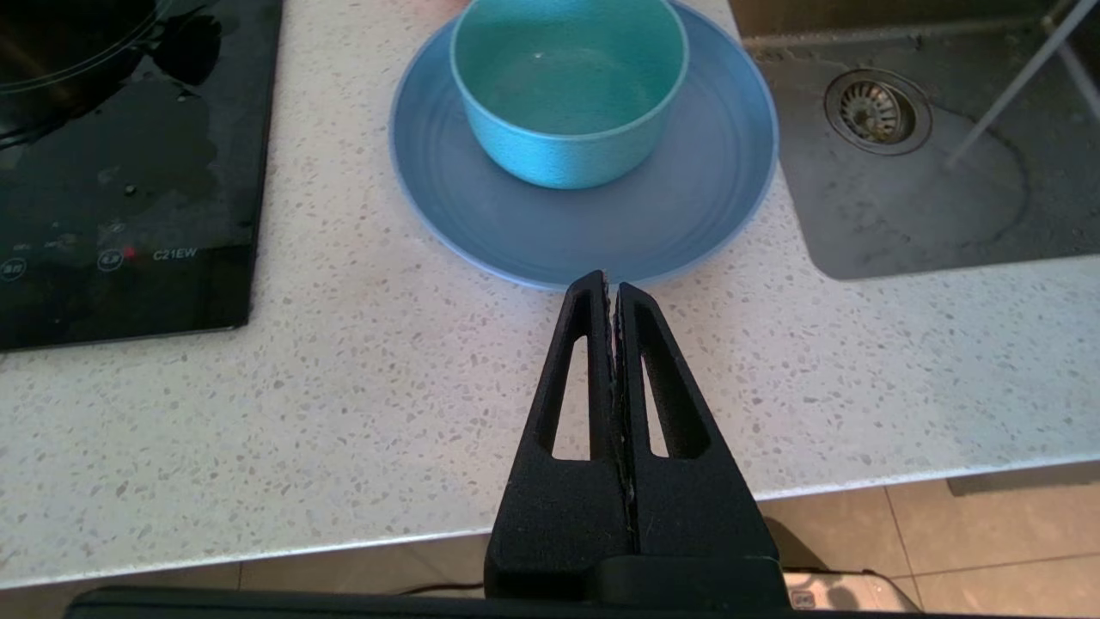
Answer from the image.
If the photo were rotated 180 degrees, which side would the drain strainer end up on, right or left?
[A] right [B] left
[B] left
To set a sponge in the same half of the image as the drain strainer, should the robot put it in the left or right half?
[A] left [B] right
[B] right
